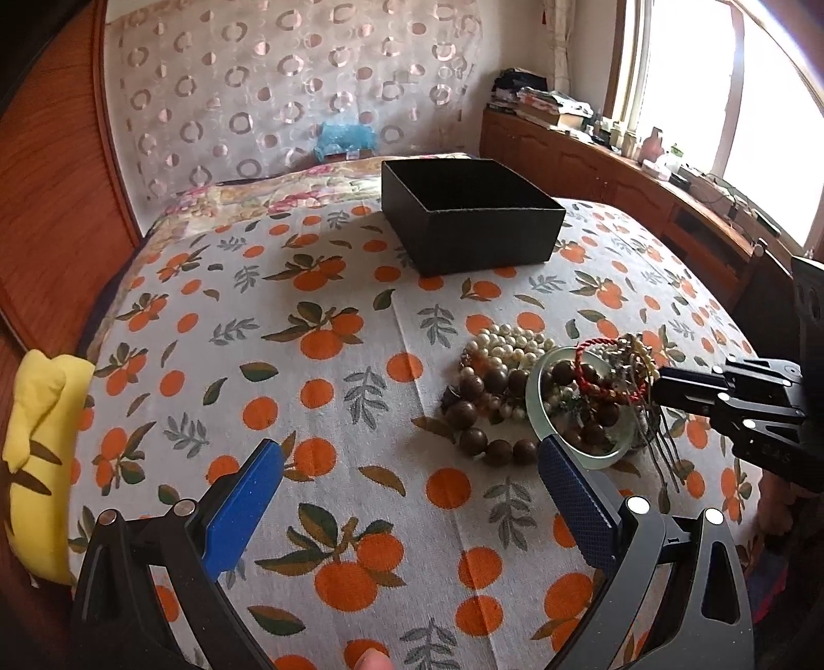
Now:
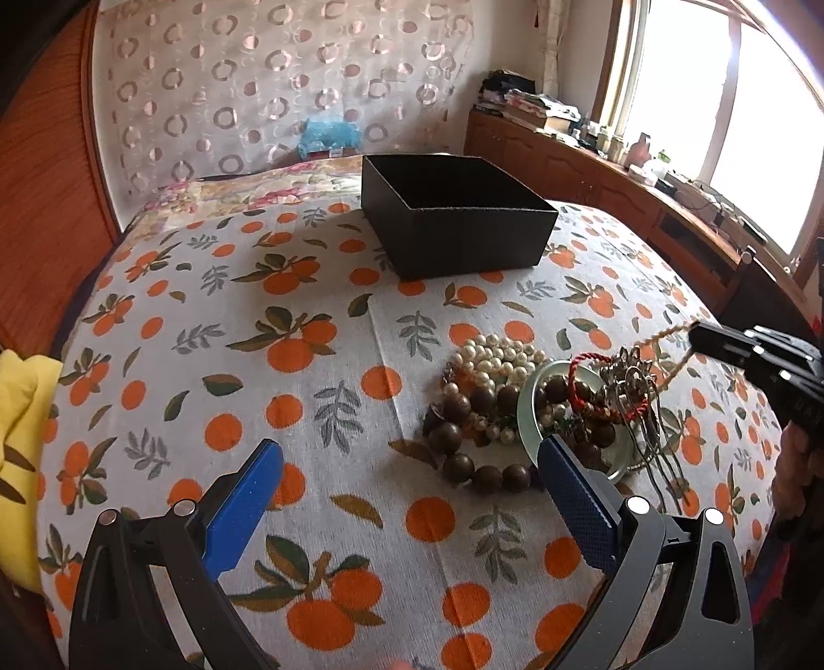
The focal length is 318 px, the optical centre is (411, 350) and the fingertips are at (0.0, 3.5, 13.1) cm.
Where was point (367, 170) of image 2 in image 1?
[386, 175]
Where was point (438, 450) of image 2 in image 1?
[455, 426]
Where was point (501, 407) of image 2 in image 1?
[513, 389]
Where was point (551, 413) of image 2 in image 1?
[558, 394]
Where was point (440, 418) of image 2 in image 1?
[457, 397]
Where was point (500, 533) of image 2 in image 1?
[511, 502]
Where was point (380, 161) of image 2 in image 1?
[398, 166]
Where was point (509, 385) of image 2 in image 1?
[520, 369]
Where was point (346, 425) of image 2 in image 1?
[373, 405]
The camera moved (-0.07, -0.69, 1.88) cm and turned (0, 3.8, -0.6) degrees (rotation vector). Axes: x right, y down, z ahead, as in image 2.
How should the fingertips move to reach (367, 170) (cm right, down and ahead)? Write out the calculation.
In image 1: (386, 175)
Lens distortion: too large to triangulate
Depth by eye ≈ 24.0 cm
Right of the camera ≈ -3.8 cm
Down from the camera ≈ -15.5 cm
Offset = (right, down, depth) - fingertips = (-3.8, -15.5, 24.0) - (0.0, 3.5, 13.1) = (-3.8, -19.0, 10.9) cm
Would the fingertips close on that exact spot? no
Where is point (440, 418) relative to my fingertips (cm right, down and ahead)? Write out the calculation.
In image 1: (457, 397)
Lens distortion: small
Corrected for the turn = (457, 397) rotated by (0, -3.8, 0.6) degrees = (435, 397)
Parallax in y = 397 - 418 = -21 px
Pixels from centre = 397 - 350 = 47 px
Depth = (focal length * move down - pixels from centre * move ahead) / parallax = (318 * (-0.69) - 47 * 1.88) / (-21) = (-219.42 - 88.36) / (-21) = -307.78 / (-21) = 14.7 cm
Right of the camera = (x - centre x) * depth / focal length = (440 - 411) * 14.7 / 318 = 1.3 cm
Down from the camera = (y - centre y) * depth / focal length = (418 - 350) * 14.7 / 318 = 3.1 cm
Offset = (right, down, depth) - fingertips = (1.3, 3.1, 14.7) - (0.0, 3.5, 13.1) = (1.3, -0.4, 1.6) cm
Would the fingertips close on that exact spot? no
